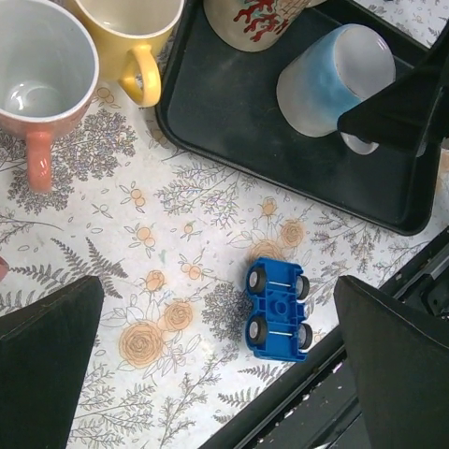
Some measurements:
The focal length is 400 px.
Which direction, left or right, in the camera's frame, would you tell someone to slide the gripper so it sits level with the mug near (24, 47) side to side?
left
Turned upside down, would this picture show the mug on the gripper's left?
no
